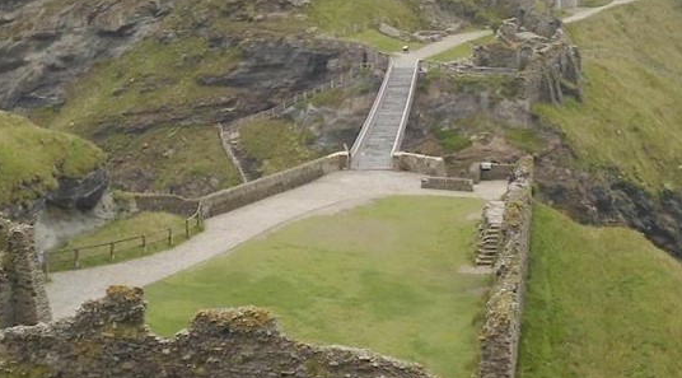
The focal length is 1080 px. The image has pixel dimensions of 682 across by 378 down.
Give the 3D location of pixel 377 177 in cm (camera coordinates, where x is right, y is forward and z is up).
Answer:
(192, 5768, 61)

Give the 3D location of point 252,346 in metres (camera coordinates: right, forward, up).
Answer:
(-1.94, 23.71, -3.46)

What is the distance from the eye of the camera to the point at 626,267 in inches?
1679

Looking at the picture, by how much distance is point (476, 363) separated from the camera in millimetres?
28593

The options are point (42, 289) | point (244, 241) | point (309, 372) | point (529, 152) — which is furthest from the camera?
point (529, 152)

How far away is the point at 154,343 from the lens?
24.6 metres

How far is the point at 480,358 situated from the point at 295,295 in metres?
7.63

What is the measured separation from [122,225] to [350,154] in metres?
20.0

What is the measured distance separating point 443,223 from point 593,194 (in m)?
32.0

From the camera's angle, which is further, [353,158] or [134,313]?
[353,158]

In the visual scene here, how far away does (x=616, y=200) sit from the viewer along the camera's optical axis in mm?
75246

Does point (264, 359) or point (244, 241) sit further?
point (244, 241)

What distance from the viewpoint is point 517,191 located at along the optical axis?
4529 cm

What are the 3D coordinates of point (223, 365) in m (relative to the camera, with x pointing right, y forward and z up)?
(-2.61, 23.97, -3.92)

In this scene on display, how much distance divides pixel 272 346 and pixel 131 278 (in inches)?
549

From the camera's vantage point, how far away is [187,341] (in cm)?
2425

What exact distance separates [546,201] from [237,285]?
40595mm

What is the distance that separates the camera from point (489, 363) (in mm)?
26985

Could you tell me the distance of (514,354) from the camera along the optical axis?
31135mm

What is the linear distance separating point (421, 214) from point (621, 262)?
8770 mm

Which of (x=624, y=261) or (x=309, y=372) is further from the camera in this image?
(x=624, y=261)

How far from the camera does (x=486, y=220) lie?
42671 millimetres

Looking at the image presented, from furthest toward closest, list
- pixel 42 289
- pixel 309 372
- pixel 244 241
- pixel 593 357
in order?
pixel 244 241 → pixel 593 357 → pixel 42 289 → pixel 309 372
